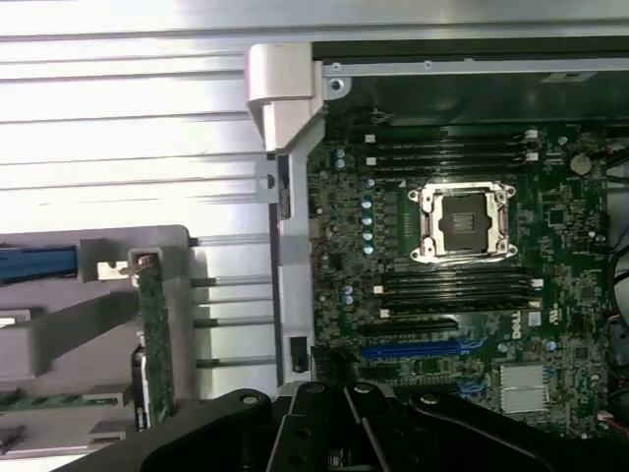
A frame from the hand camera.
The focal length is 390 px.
how far away is the spot at (147, 308) from the camera in this shot
Give it in inches. Round it. Format: JSON
Answer:
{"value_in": 12}
Camera distance of the motherboard @ (462, 225) (inches)? Round it. Format: JSON
Answer:
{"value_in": 14}
Please identify which of the thin green-edged card @ (154, 334) and the spot at (155, 142) is nearest the camera. Format: JSON
Answer:
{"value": "thin green-edged card @ (154, 334)"}
is the spot at (292, 420) more distant from the lens than the spot at (63, 257)
Format: JSON
Answer:
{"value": false}
From this vantage point, how far off is the spot at (181, 230) (inches)? Round it. Format: JSON
Answer:
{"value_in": 15}
What's the distance to the spot at (63, 443) from the camera position (inches)? Round it. Format: JSON
Answer:
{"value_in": 14}
Estimate, in the real 3D scene, the distance from the thin green-edged card @ (154, 334) to the motherboard @ (462, 225). Give it in inches. Round it. Format: JSON
Answer:
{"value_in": 11}
How far does the spot at (147, 308) sit from the spot at (63, 257) (inches)? Round it. Format: JSON
Answer:
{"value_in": 3}
